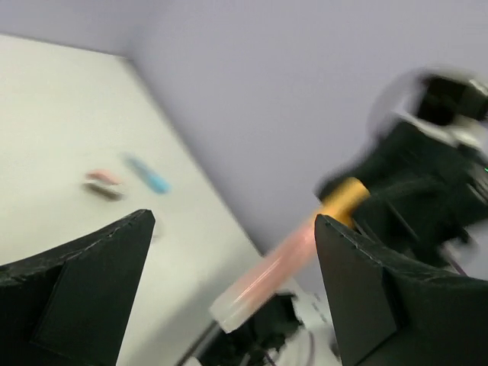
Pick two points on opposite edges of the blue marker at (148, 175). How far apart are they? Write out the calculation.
Real span ≈ 11.0 cm
Endpoints: (127, 156), (166, 192)
Span in the image = sqrt((166 - 127)^2 + (192 - 156)^2) = 53 px
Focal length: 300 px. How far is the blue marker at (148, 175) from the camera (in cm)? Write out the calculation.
Distance from the camera = focal length * real span / span in the image = 300 * 11.0 / 53 = 62.3 cm
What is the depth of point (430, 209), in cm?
20.0
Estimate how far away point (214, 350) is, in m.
0.508
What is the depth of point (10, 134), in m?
0.467
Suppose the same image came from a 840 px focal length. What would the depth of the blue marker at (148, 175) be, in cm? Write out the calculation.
Distance from the camera = focal length * real span / span in the image = 840 * 11.0 / 53 = 174.3 cm
